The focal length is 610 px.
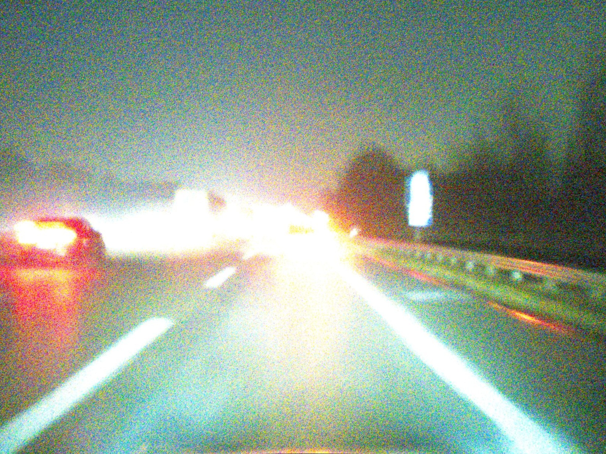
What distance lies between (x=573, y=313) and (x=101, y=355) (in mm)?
7759

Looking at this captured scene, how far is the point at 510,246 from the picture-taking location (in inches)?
896

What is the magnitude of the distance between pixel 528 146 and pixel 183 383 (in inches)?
783

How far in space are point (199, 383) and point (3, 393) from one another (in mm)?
1766

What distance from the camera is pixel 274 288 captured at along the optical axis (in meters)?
14.5

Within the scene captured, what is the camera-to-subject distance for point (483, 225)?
27315 mm

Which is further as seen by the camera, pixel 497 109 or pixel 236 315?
pixel 497 109

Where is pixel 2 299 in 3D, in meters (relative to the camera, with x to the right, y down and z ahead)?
(-5.96, 1.37, 12.18)

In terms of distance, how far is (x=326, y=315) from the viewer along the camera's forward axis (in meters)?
10.3

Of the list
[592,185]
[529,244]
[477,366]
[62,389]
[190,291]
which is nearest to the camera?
[62,389]

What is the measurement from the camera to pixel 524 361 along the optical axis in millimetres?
6966

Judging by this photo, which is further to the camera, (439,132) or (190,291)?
(439,132)

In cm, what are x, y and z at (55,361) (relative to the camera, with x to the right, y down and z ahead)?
(-275, 142, 681)

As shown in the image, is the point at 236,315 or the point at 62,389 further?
the point at 236,315

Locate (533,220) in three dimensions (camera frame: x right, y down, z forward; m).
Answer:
(8.27, -0.25, 21.85)

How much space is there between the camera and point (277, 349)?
7509 millimetres

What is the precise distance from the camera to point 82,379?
601 centimetres

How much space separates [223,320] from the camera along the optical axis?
9639 millimetres

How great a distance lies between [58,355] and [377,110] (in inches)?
1048

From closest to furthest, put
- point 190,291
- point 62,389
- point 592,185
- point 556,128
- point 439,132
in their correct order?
point 62,389, point 190,291, point 592,185, point 556,128, point 439,132

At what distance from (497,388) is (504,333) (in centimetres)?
315

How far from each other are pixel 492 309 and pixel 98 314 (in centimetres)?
696

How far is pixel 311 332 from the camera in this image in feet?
28.2
